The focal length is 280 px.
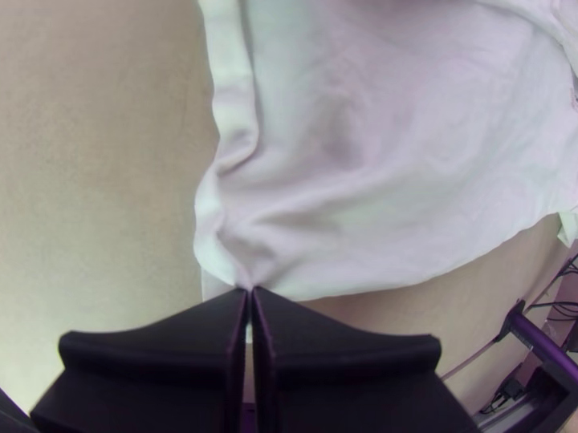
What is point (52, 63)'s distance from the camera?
0.08m

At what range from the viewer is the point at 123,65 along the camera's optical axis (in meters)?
0.10

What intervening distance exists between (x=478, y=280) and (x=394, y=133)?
6.54 inches

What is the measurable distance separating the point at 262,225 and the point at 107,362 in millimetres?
99

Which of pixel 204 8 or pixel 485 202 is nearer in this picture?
pixel 204 8

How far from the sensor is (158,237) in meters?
0.12

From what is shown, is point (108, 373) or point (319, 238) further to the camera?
point (319, 238)

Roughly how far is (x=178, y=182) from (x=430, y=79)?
0.15 metres

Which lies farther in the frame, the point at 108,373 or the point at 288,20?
the point at 288,20

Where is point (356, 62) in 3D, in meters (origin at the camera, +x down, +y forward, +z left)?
(-0.077, 0.121, -0.036)

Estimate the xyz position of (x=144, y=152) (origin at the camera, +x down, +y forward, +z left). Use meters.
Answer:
(-0.030, 0.111, 0.065)

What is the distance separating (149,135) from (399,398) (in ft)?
0.42

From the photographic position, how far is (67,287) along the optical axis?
4.64 inches

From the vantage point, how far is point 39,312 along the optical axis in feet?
0.38

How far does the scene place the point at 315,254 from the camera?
0.467 ft

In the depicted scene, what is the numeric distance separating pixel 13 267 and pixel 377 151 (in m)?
0.23

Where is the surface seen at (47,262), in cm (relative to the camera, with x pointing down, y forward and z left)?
(2.6, 11.1, 13.5)

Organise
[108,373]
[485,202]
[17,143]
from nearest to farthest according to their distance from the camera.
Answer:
[108,373] → [17,143] → [485,202]

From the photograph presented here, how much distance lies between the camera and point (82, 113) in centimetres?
9.6

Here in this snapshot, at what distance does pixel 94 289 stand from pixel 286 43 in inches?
6.41

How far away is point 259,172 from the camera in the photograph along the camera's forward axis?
12.4 cm

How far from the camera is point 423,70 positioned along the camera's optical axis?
131 mm

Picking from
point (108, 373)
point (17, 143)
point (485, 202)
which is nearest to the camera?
point (108, 373)
